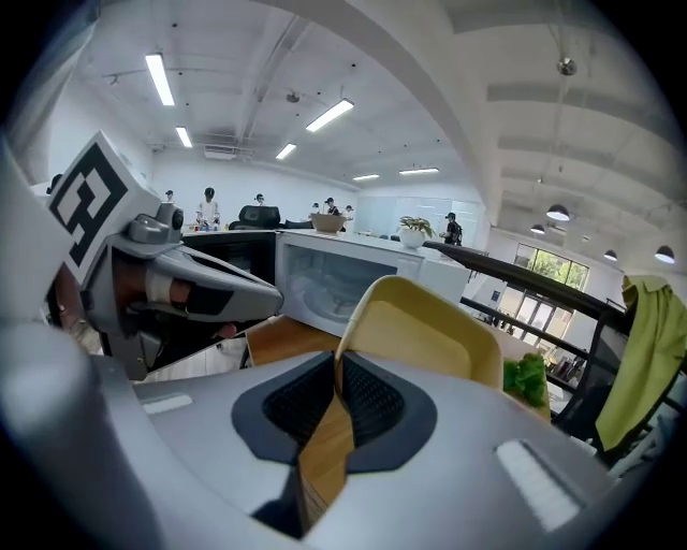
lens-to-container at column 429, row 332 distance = 0.15 m.
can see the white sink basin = No.
